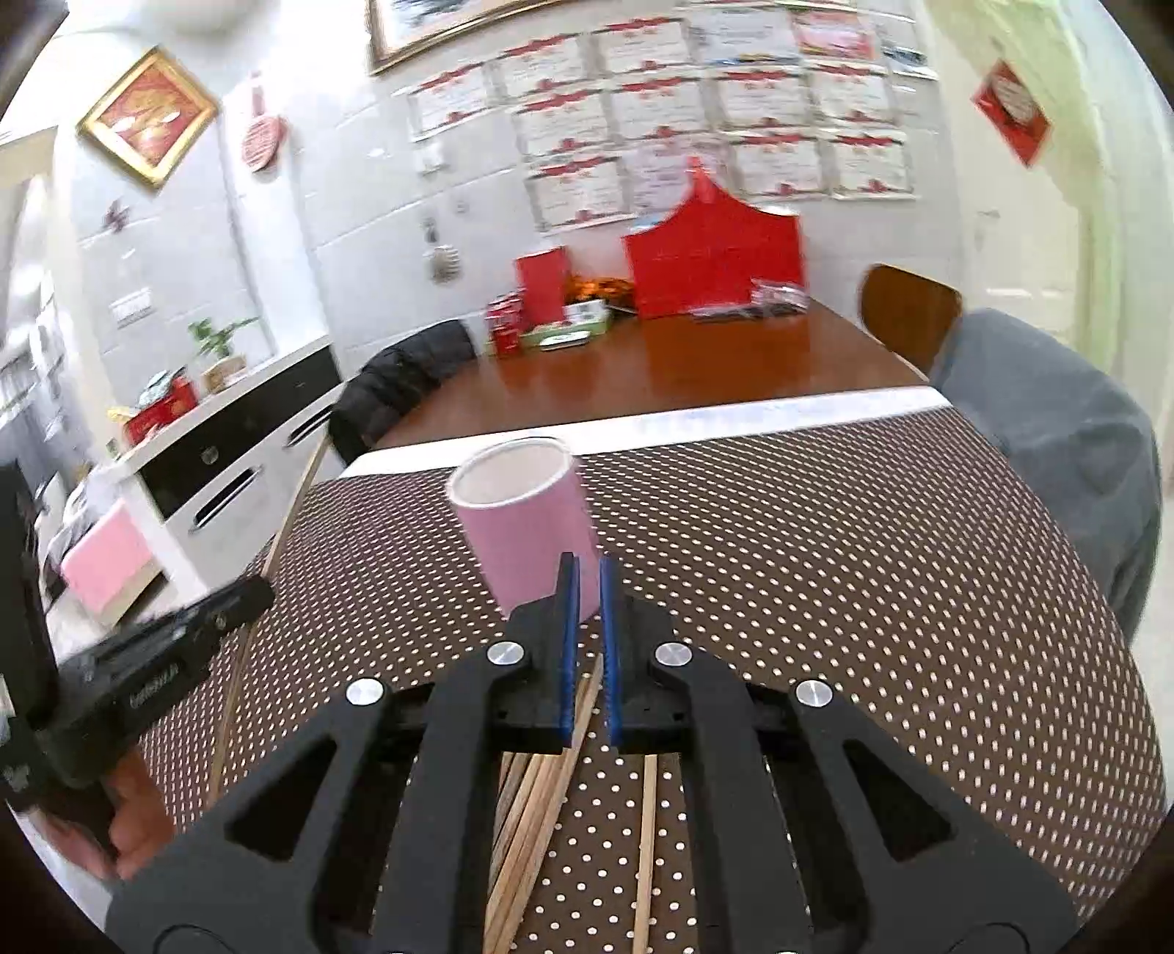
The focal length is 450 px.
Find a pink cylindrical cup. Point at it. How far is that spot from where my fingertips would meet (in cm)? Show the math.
Where the fingertips would meet: pixel (593, 577), depth ≈ 12.9 cm
Pink cylindrical cup: pixel (519, 501), depth ≈ 23.8 cm
Ahead = object depth − fingertip depth = 23.8 − 12.9 = 10.9 cm
Right of the fingertips ≈ -3.8 cm
Down from the fingertips ≈ -1.1 cm
Distance = √(ahead² + right² + down²) = √(10.9² + (-3.8)² + (-1.1)²) = 11.6 cm
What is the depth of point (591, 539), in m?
0.28
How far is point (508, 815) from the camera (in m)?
0.17
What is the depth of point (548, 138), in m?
0.99
